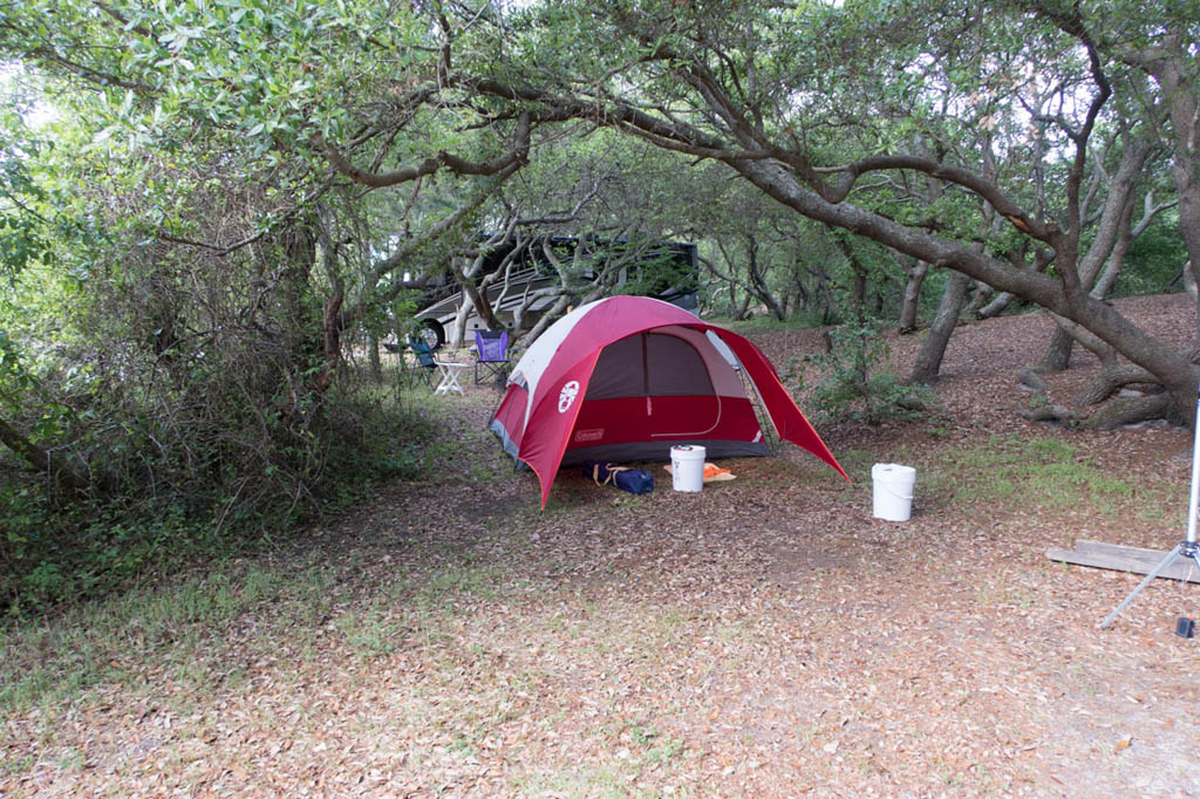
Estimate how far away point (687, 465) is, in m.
5.574
